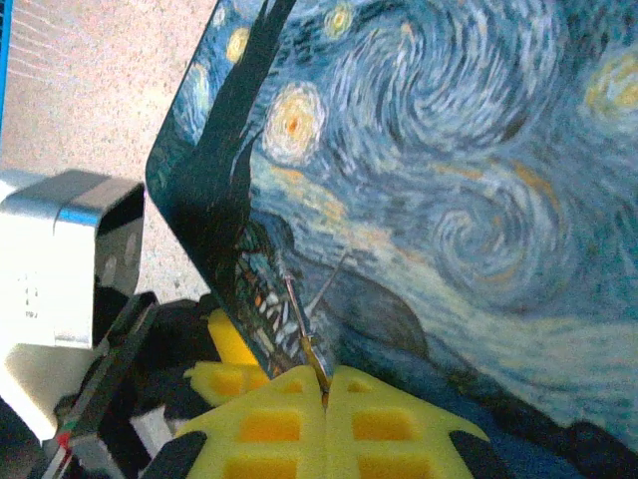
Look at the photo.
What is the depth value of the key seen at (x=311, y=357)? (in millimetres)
101mm

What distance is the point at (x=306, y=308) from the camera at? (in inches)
4.1in

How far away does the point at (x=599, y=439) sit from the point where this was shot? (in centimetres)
6.6cm

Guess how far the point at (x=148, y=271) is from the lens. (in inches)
11.5in

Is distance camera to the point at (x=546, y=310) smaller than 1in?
no

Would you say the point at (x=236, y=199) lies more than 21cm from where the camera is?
no

